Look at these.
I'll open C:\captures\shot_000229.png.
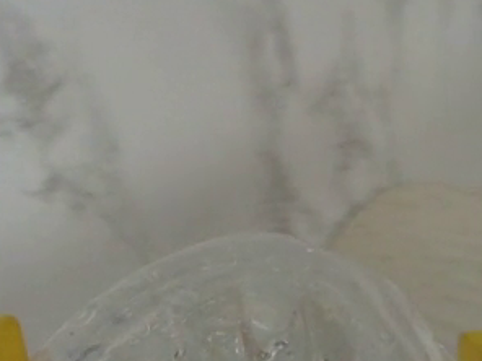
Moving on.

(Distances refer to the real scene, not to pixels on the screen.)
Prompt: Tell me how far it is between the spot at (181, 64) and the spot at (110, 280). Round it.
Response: About 3 inches.

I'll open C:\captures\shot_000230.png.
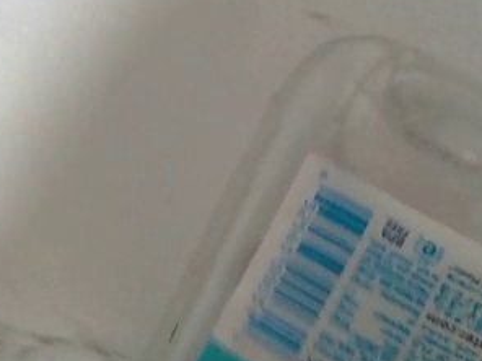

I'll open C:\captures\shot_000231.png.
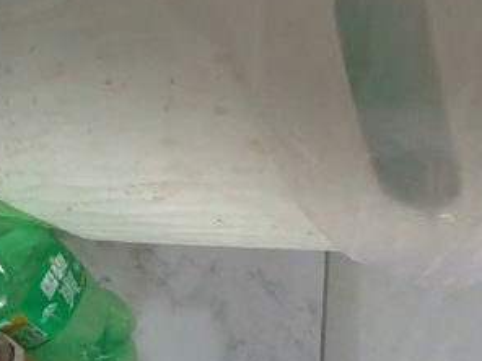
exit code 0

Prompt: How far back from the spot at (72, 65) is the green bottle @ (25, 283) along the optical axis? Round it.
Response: About 3 inches.

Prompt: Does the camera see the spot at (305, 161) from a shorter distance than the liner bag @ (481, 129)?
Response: Nope.

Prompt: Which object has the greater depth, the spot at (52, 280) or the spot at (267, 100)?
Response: The spot at (52, 280).

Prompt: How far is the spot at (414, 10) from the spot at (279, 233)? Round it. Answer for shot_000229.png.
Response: About 6 inches.

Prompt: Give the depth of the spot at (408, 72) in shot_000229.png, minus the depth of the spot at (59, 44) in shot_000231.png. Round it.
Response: 4 inches.

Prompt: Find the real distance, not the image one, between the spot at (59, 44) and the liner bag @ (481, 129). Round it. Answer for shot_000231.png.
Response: About 7 inches.

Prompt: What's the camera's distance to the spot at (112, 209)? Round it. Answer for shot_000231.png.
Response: About 12 inches.

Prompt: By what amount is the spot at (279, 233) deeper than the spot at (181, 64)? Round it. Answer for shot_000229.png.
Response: About 2 inches.

